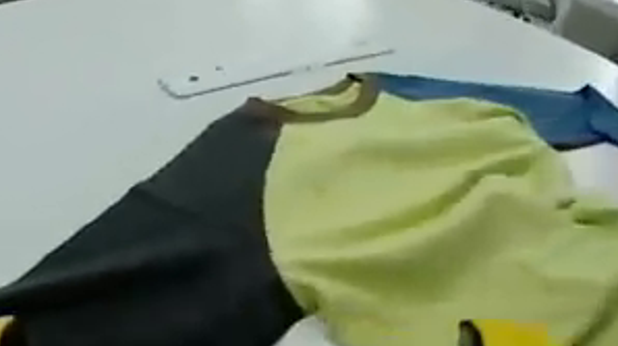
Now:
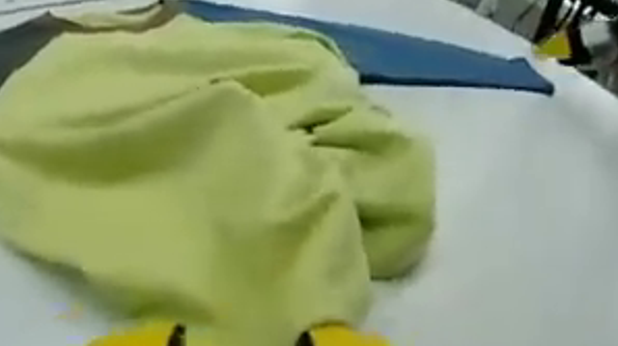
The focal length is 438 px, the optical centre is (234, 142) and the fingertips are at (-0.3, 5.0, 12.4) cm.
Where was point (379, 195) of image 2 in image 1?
out of view
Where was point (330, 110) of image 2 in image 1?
[569, 196]
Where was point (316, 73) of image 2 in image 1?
[536, 155]
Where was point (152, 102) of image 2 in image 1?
[437, 202]
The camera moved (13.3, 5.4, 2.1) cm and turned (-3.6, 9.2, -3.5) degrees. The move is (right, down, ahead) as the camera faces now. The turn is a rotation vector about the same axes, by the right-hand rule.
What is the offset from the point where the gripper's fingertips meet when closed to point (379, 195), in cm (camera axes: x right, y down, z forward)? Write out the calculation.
In image 1: out of view, so can't triangulate
Estimated depth ≈ 19.2 cm
Right of the camera ≈ 6.6 cm
Down from the camera ≈ 2.4 cm
From the fingertips = (right, down, depth) - fingertips = (6.6, 2.4, 19.2) - (-0.3, 5.0, 12.4) = (6.9, -2.6, 6.8) cm
Between the fingers? no
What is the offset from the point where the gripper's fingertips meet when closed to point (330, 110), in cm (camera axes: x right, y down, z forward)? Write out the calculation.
In image 1: (569, 196)
Lens distortion: too large to triangulate
Estimated depth ≈ 23.9 cm
Right of the camera = (x - centre x) · depth / focal length = (330 - 234) · 23.9 / 438 = 5.2 cm
Down from the camera = (y - centre y) · depth / focal length = (110 - 142) · 23.9 / 438 = -1.7 cm
From the fingertips = (right, down, depth) - fingertips = (5.2, -1.7, 23.9) - (-0.3, 5.0, 12.4) = (5.5, -6.7, 11.5) cm
Between the fingers? no
